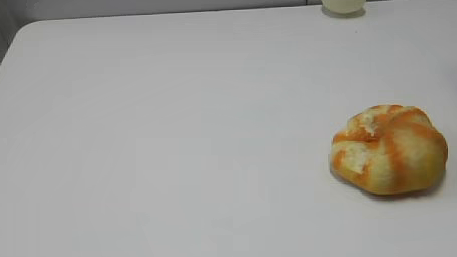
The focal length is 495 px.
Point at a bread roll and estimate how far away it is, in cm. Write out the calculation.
Location: (390, 148)
Opposite edges: (331, 150), (447, 150)
Size in pixels = 447 - 331 = 116 px
Real size: about 9.3 cm
Depth = focal length * real size / size in pixels = 495 * 9.3 / 116 = 39.7 cm
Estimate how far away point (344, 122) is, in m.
0.48
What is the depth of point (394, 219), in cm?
39.9
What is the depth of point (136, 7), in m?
0.65
